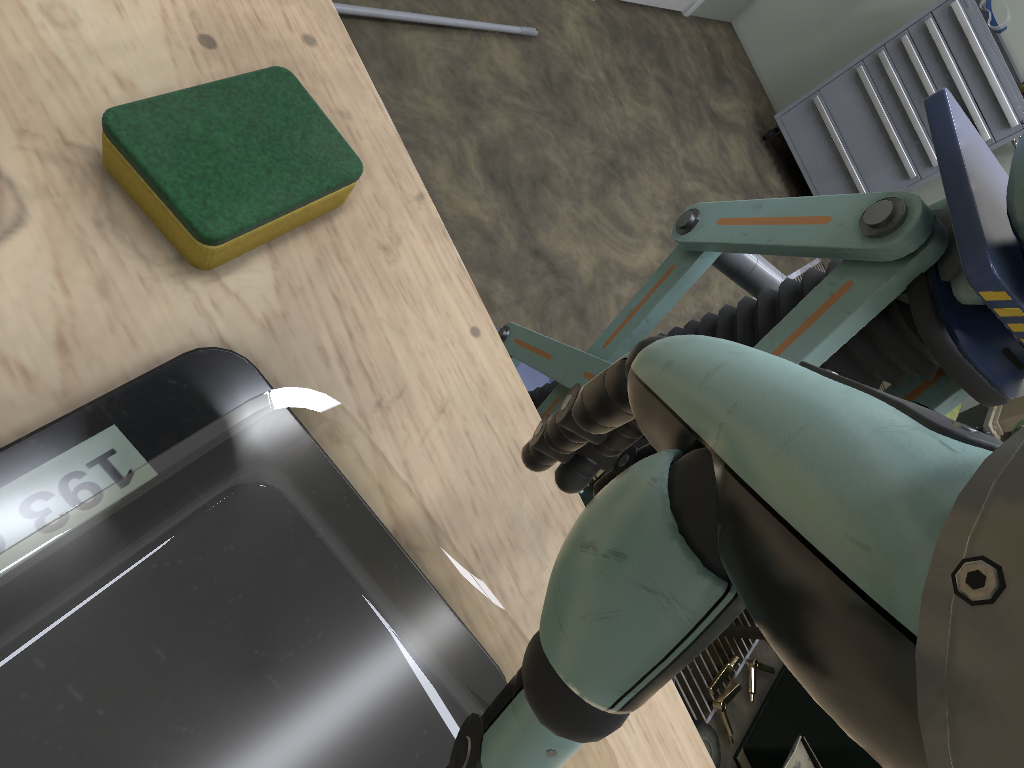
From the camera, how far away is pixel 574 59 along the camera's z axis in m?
2.162

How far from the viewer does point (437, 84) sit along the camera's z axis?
1672 mm

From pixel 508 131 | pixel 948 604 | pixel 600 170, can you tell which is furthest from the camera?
pixel 600 170

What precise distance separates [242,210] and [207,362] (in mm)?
68

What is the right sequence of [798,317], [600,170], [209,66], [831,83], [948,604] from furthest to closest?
[831,83] > [600,170] > [798,317] > [209,66] > [948,604]

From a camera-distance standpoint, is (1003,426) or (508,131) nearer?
(508,131)

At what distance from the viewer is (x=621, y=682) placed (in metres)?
0.092

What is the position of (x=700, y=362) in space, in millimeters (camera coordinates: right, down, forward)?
(37, -4, 105)

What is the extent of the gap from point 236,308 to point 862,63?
3285 mm

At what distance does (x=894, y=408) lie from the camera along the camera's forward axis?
7.6cm

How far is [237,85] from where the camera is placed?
0.252 metres

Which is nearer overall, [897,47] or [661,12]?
[897,47]

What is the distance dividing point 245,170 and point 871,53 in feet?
10.733

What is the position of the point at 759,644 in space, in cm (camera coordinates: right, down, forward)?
(82.0, 86.3, 179.6)

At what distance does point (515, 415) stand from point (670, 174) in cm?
231.5

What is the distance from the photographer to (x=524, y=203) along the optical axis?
5.732 feet

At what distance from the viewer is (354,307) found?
11.43 inches

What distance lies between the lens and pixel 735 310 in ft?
2.053

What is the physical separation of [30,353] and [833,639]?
0.266 meters

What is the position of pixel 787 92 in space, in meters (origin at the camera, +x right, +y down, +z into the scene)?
(1.634, -1.729, 3.216)

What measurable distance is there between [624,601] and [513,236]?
1662 mm

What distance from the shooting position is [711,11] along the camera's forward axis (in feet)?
9.972

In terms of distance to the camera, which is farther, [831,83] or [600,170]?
[831,83]
